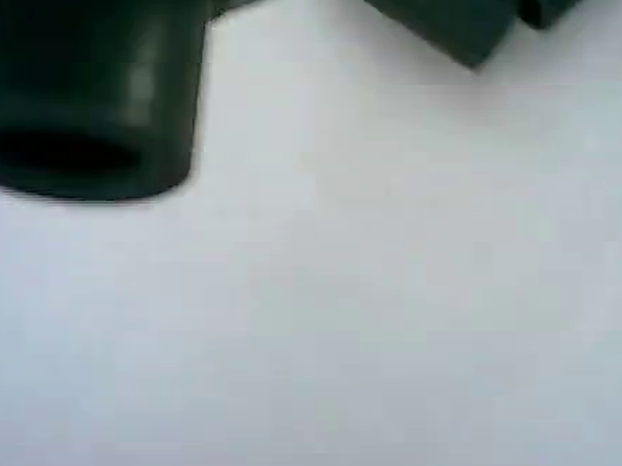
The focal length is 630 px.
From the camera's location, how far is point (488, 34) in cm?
24.0

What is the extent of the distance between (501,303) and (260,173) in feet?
0.405

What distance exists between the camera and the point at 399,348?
0.944 feet

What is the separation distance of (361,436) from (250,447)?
0.050 metres

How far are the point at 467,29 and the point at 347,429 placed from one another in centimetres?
17.9

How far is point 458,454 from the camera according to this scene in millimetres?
292

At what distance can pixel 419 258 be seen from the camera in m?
0.285

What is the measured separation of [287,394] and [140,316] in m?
0.074

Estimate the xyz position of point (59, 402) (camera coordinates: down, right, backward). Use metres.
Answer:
(0.074, -0.110, -0.289)

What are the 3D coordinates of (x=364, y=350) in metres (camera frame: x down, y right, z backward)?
(0.053, 0.024, -0.288)

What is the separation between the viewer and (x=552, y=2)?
0.786ft

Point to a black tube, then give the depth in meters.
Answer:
(71, 106), 0.058 meters

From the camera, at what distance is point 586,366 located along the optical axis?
28.9 centimetres

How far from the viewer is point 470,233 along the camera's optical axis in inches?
11.21

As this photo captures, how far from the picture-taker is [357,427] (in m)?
0.290
